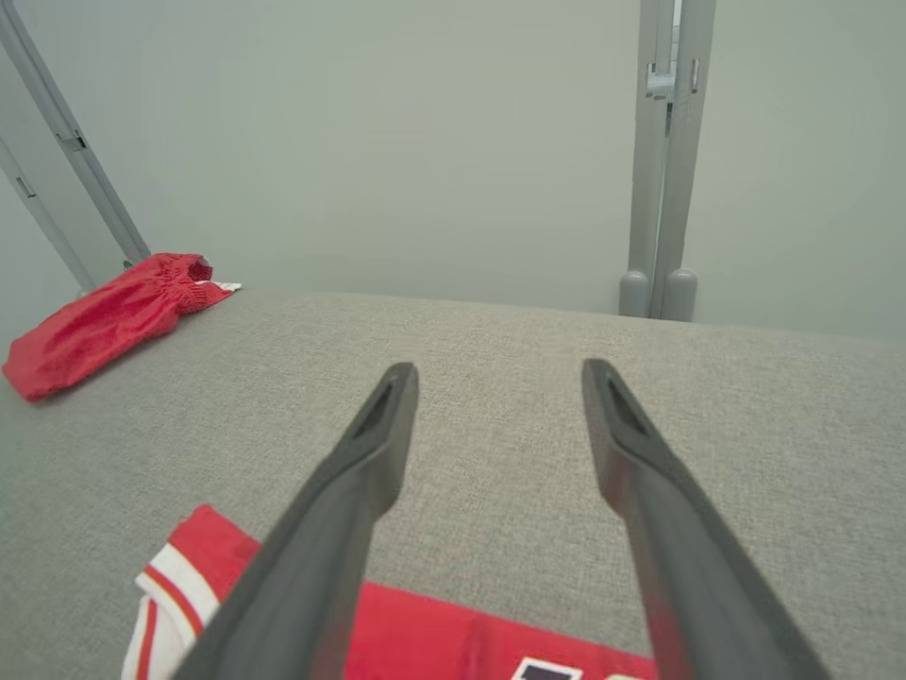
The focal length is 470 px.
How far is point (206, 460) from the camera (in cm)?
27.7
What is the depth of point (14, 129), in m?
0.690
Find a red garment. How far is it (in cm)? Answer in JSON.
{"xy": [128, 313], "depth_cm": 41.8}
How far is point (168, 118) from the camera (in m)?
0.710
